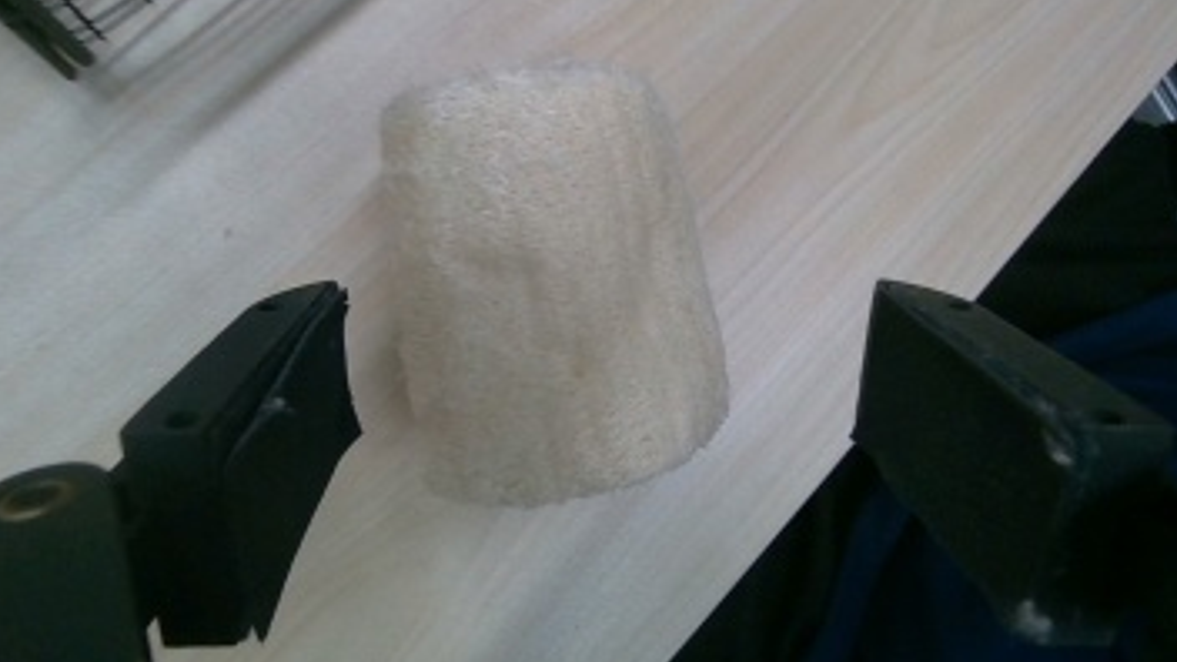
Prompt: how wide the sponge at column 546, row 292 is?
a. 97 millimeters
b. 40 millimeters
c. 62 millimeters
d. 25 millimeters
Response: c.

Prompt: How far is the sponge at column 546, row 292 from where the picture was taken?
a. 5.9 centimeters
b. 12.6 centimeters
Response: b.

